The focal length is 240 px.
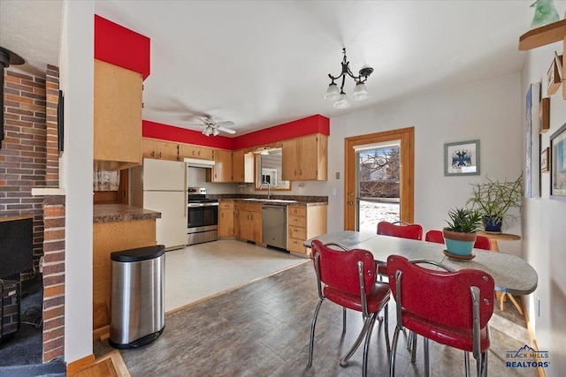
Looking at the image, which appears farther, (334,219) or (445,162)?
(334,219)

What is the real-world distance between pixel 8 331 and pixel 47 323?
0.56m

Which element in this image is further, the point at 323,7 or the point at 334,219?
the point at 334,219

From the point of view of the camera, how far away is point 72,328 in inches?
60.5

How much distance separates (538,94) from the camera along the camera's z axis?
5.82 ft

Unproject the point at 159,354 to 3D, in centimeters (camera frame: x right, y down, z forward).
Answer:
(-90, 121, 173)

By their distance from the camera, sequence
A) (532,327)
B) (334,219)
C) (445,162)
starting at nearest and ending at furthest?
1. (532,327)
2. (445,162)
3. (334,219)

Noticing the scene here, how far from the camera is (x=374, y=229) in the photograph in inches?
160

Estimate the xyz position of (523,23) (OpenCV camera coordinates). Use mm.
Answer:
(1937, -1329, 1903)

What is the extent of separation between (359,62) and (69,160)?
2.67m

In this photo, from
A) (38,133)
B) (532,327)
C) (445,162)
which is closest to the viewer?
(532,327)

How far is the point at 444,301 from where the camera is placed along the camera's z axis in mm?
1109

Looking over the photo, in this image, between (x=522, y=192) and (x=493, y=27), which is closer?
(x=493, y=27)

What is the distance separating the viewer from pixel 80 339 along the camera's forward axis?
1568 mm

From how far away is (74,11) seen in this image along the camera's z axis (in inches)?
59.9

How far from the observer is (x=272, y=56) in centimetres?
245

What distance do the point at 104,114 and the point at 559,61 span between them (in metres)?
2.83

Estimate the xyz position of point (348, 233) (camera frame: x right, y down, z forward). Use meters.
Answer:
(0.65, 0.45, 2.35)

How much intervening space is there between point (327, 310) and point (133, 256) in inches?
72.4

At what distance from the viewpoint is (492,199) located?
113 inches

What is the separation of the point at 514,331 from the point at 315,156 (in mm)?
3294

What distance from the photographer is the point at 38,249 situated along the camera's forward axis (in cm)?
254

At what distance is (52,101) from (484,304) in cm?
374
